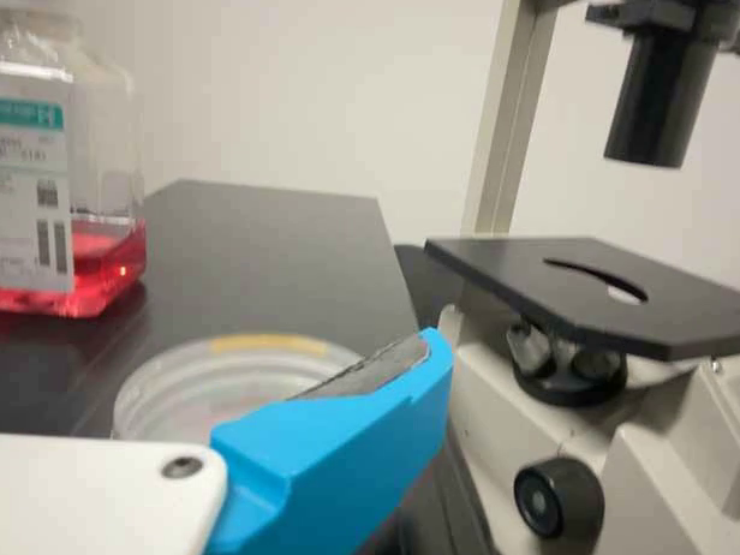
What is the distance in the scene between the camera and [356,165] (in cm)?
105.7

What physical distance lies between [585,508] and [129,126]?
0.327 metres

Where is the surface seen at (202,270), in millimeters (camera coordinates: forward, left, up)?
(358, 114, 5)

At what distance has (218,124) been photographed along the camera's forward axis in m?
1.031

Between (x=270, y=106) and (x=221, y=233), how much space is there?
2.121 ft

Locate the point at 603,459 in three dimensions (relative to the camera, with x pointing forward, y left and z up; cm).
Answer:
(31.1, -13.8, -10.7)

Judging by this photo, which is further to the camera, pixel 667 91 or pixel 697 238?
pixel 697 238

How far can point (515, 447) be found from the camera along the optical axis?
36.4 centimetres

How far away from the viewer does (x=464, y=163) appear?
1064 millimetres

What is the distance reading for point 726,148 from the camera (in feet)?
3.506

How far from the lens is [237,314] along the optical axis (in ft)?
0.975

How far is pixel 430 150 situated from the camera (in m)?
1.051

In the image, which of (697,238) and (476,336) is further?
(697,238)

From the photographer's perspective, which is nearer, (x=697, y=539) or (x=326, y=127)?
(x=697, y=539)

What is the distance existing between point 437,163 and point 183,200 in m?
0.627

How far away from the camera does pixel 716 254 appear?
3.751 ft

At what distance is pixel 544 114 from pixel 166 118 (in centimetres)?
73.9
